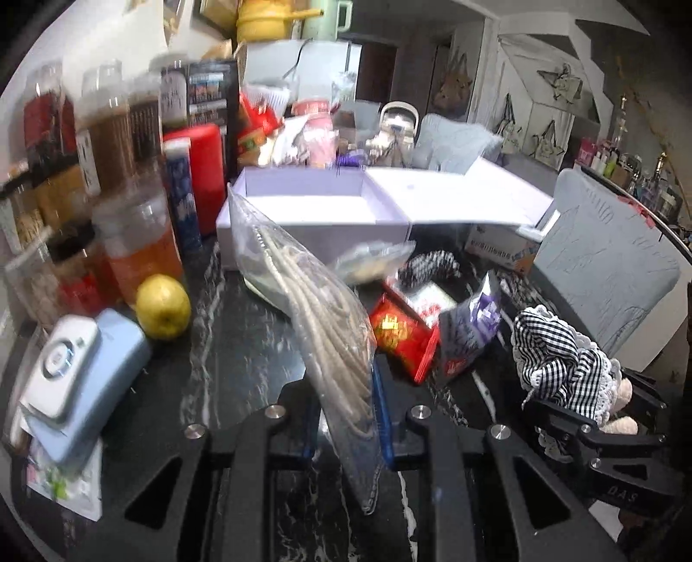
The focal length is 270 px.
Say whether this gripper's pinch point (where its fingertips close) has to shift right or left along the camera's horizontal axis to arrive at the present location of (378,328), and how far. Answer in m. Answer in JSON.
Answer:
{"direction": "right", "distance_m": 0.027}

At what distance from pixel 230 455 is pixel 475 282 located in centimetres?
34.3

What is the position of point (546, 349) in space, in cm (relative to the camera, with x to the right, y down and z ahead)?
(12.7, 3.6, 12.9)

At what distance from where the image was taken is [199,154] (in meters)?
0.26

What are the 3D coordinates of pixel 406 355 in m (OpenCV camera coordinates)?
(0.049, 0.050, 0.203)

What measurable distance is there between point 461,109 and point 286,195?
6.983ft

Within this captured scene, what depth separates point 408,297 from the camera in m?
0.27

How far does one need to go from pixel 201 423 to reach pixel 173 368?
5.9cm

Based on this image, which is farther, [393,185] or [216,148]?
[393,185]

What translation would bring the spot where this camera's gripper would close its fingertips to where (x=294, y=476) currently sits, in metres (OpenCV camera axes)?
(-0.033, 0.086, 0.011)

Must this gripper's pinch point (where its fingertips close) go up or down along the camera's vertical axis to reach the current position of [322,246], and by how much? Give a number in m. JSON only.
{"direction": "up", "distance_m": 0.086}

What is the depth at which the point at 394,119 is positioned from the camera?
21.24 inches

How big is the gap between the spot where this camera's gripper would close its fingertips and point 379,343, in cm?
8.2

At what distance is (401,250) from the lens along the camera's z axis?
25.9 cm

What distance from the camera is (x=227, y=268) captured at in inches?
11.46

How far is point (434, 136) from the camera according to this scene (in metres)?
0.81

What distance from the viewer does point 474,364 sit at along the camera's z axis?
0.23 metres

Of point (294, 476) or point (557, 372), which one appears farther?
point (294, 476)

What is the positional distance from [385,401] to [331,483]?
10.6 cm

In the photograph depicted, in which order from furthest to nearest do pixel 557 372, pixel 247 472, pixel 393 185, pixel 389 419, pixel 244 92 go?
1. pixel 244 92
2. pixel 393 185
3. pixel 557 372
4. pixel 389 419
5. pixel 247 472

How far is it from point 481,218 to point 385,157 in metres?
0.30

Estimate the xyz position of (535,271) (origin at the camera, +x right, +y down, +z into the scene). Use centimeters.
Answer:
(33.7, -3.7, 37.9)

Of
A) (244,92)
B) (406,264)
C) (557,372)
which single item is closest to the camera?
(557,372)

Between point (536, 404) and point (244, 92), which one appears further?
point (244, 92)

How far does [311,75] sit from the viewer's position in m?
0.80

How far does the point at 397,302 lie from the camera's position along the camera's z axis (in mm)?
280

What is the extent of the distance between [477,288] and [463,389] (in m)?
0.16
